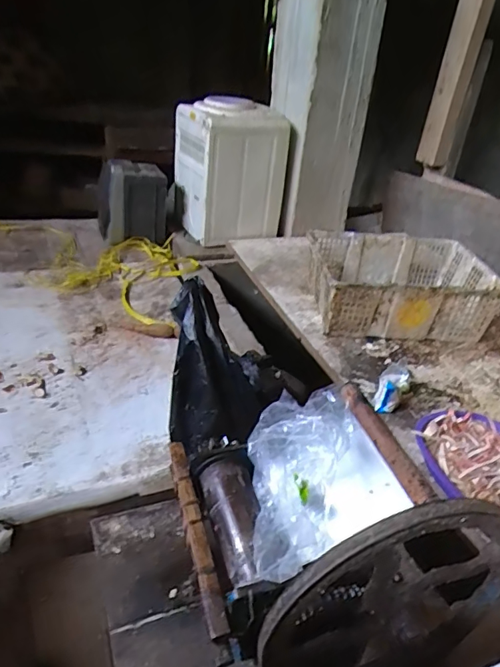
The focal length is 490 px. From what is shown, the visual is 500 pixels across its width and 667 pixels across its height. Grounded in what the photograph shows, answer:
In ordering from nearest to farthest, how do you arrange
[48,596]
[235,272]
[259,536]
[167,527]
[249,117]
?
[259,536] < [167,527] < [48,596] < [249,117] < [235,272]

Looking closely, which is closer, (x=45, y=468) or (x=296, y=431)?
(x=296, y=431)

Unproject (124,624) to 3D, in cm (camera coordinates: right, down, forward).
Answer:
(-16.1, 37.3, 62.7)

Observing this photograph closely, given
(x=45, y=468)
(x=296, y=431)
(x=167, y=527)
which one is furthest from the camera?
(x=45, y=468)

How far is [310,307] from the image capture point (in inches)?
53.60

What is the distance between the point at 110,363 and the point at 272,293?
0.560 meters

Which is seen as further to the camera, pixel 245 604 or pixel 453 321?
pixel 453 321

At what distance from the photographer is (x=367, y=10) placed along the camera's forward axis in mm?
1525

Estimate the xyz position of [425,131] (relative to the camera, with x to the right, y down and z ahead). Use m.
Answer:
(0.667, -0.765, 1.853)

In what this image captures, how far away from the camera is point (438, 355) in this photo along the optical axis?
48.26 inches

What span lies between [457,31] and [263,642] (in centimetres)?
189.0

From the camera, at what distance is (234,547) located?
47.3cm

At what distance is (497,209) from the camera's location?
154.6cm

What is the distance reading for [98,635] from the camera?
1.181 m

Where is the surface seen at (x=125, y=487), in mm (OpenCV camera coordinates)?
(-213, 263, 836)

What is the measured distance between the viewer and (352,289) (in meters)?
1.176

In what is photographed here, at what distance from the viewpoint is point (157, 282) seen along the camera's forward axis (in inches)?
59.14

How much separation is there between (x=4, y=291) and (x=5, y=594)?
2.579ft

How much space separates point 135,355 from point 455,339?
823mm

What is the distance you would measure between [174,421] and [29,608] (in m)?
0.750

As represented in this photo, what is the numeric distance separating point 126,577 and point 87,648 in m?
0.666

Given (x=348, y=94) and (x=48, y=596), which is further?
(x=348, y=94)

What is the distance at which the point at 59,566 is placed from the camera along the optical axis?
1.265 metres
